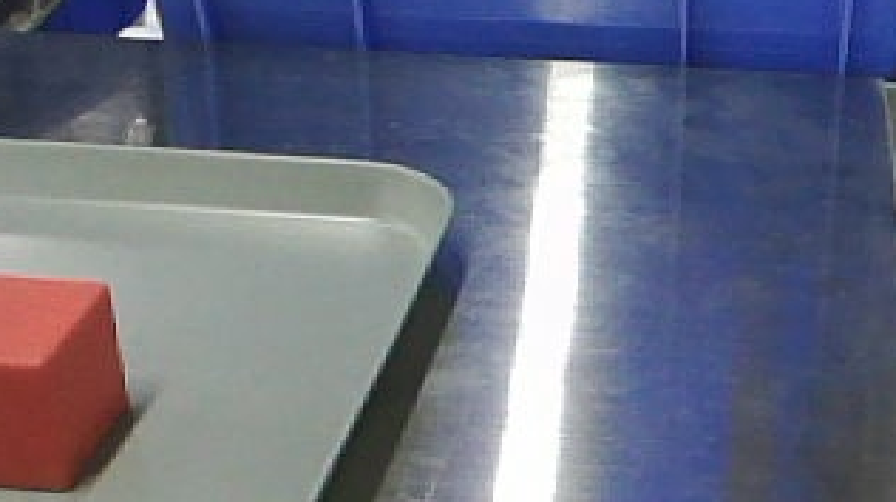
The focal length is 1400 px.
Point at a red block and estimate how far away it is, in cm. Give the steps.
Location: (4, 372)
Edges: (5, 276), (5, 486)
Apparent span = 486 - 276 = 210 px
Real span ~ 4.9 cm
Distance from the camera = focal length * real span / apparent span = 1400 * 4.9 / 210 = 32.7 cm
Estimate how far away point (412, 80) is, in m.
0.55
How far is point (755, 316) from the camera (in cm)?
40.5
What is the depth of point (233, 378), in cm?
36.4
